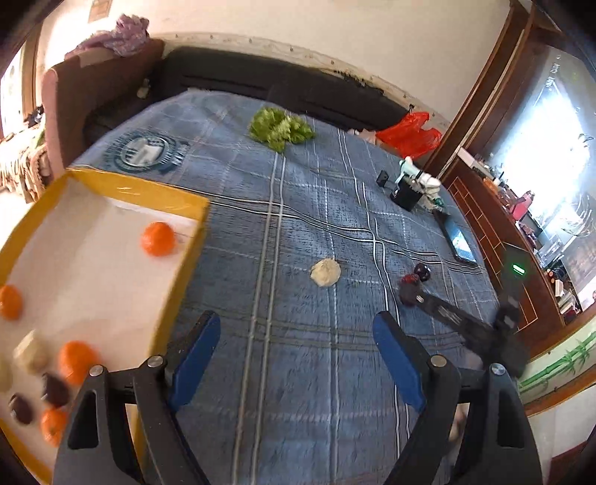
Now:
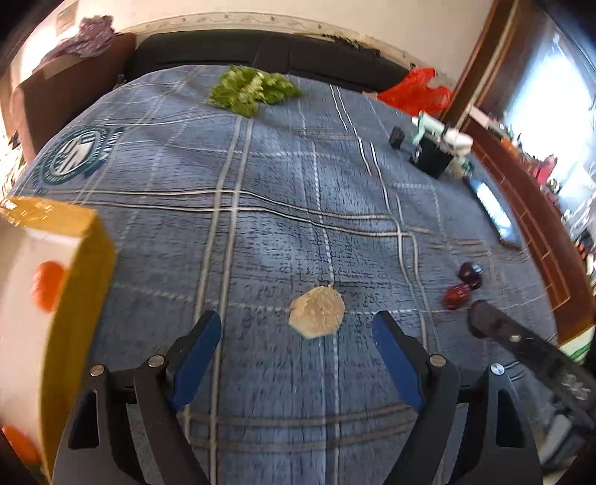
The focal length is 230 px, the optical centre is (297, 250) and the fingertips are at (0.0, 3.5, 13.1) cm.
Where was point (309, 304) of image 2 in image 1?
[322, 266]
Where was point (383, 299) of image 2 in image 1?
[362, 274]
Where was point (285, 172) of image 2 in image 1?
[307, 197]
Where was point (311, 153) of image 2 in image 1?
[323, 187]
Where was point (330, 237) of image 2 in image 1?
[333, 237]
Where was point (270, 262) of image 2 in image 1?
[301, 245]
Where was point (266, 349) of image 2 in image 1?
[299, 288]
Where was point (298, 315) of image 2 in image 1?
[316, 271]
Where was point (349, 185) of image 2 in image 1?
[346, 209]
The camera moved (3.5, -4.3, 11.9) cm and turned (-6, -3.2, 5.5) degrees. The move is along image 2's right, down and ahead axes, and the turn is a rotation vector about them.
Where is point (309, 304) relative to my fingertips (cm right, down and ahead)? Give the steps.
Same point in image 1: (322, 266)
Lens distortion: small
Without the rotation = (322, 266) rotated by (6, 3.2, -5.5) degrees = (335, 239)
Disparity in y = 239 - 304 = -65 px
Pixels from centre = 239 - 250 = -11 px
Depth = (focal length * move down - pixels from centre * move ahead) / disparity = (230 * (-4.3) - (-11) * 11.9) / (-65) = (-989 - (-130.9)) / (-65) = -858.1 / (-65) = 13.2 cm
Right of the camera = (x - centre x) * depth / focal length = (309 - 297) * 13.2 / 230 = 0.7 cm
Down from the camera = (y - centre y) * depth / focal length = (304 - 250) * 13.2 / 230 = 3.1 cm
From the fingertips = (right, down, depth) - fingertips = (0.7, 3.1, 13.2) - (0.0, 3.5, 13.1) = (0.7, -0.4, 0.1) cm
If I closed now, would that point be between the fingertips? yes
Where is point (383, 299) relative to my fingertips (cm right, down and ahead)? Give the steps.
Same point in image 1: (362, 274)
Lens distortion: small
Without the rotation = (362, 274) rotated by (6, 3.2, -5.5) degrees = (377, 243)
Disparity in y = 243 - 299 = -56 px
Pixels from centre = 243 - 250 = -7 px
Depth = (focal length * move down - pixels from centre * move ahead) / disparity = (230 * (-4.3) - (-7) * 11.9) / (-56) = (-989 - (-83.3)) / (-56) = -905.7 / (-56) = 16.2 cm
Right of the camera ~ 6.6 cm
Down from the camera ~ 3.7 cm
From the fingertips = (right, down, depth) - fingertips = (6.6, 3.7, 16.2) - (0.0, 3.5, 13.1) = (6.6, 0.2, 3.1) cm
If I closed now, would that point be between the fingertips? no
